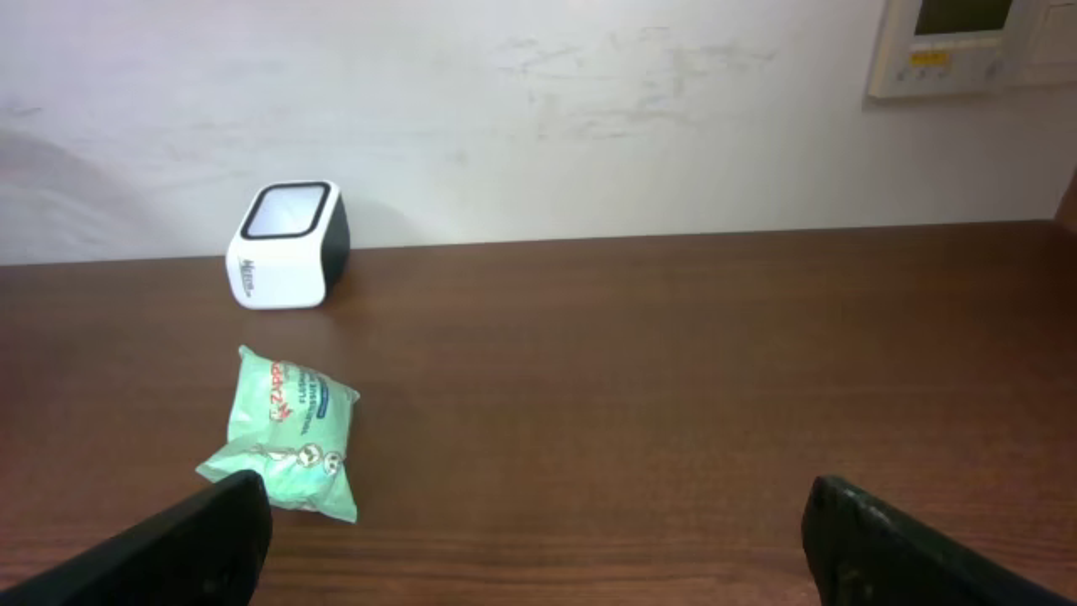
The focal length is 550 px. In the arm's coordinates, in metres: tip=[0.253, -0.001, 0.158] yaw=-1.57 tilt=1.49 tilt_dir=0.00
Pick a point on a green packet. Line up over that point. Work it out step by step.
Green packet: at (290, 419)
Where the gripper would land: below the image
Error right in the image ~ -0.144 m
Error up in the image ~ 0.165 m
Image right, in the arm's axes = (cos(yaw), sin(yaw)) = (cos(-1.57), sin(-1.57)) = (0.001, -1.000)
Image up, in the arm's axes = (-sin(yaw), cos(yaw)) = (1.000, 0.001)
Move = error right * image right + error up * image up = -0.144 * (0.001, -1.000) + 0.165 * (1.000, 0.001) = (0.165, 0.144) m
Goal = tip + move = (0.253, -0.001) + (0.165, 0.144) = (0.418, 0.143) m
Length of the move = sqrt(0.165**2 + 0.144**2) = 0.219 m
Lined up already (within 0.02 m)? 0.219 >= 0.02, so no
